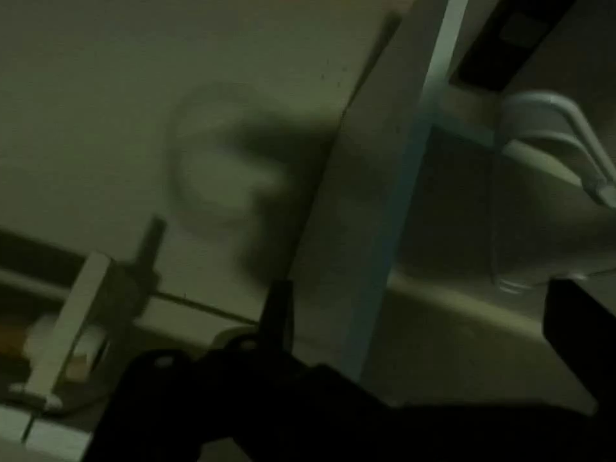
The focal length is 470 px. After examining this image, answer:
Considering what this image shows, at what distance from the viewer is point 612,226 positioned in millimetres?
340

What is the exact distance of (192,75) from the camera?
691mm

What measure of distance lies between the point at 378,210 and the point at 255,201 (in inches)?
15.70

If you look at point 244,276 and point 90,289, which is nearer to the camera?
point 90,289

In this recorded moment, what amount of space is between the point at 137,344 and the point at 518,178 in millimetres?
476

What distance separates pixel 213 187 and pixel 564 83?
448 millimetres

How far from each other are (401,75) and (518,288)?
1.057 feet

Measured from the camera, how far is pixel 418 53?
0.346 m

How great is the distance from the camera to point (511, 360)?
681mm

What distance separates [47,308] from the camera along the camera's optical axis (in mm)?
606

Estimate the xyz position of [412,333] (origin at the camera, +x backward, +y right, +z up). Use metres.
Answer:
(-0.661, 0.149, -0.146)

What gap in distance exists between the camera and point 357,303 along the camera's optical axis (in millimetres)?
262

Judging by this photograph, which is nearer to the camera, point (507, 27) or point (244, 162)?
point (507, 27)

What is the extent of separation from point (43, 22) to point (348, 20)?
43.8 cm

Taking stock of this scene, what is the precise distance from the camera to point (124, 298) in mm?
562

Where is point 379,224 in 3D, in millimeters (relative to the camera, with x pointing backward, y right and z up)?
(-280, 43, 4)

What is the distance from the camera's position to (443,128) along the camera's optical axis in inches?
11.61

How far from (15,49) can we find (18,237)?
0.837ft

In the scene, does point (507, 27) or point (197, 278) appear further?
point (197, 278)

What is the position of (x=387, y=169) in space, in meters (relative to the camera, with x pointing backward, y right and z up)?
(-0.314, 0.053, 0.042)

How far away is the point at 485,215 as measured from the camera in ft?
1.305
